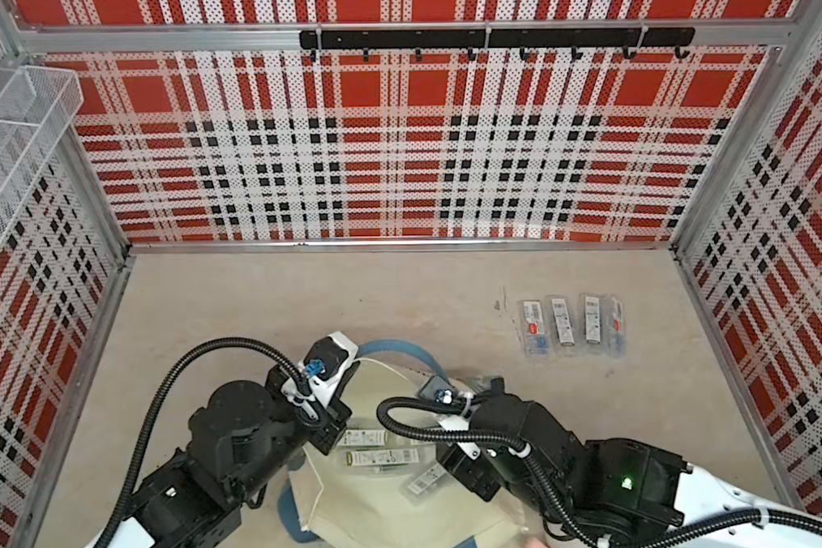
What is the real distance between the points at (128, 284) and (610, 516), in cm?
100.0
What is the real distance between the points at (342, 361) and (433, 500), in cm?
37.2
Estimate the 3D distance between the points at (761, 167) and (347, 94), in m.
0.725
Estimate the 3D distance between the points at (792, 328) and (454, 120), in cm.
65.5
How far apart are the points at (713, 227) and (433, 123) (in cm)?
59.4
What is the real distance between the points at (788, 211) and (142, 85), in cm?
107.9
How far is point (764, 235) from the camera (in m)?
1.022
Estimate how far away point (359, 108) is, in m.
1.047
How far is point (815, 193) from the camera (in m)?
0.903
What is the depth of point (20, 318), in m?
0.949
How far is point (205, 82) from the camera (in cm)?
99.4
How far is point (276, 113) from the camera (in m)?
1.050
